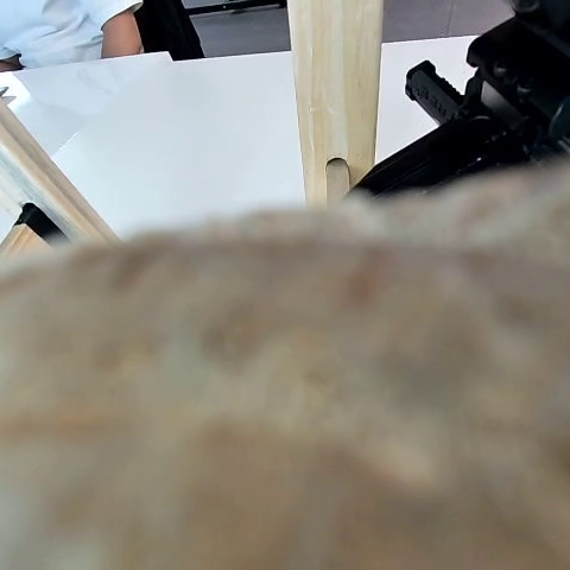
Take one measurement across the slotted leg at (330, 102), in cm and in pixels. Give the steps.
Real size ≈ 3.1 cm
Edge pixels: (297, 102), (378, 102)
Size in the image = 378 − 297 = 81 px
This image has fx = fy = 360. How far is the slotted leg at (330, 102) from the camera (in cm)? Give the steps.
Distance = focal length × real size / size in the image = 360 × 3.1 / 81 = 13.8 cm
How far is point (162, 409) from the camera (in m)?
0.068
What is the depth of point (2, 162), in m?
0.171
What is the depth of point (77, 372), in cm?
7.8
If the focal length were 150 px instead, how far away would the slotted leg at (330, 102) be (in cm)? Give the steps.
Distance = focal length × real size / size in the image = 150 × 3.1 / 81 = 5.7 cm
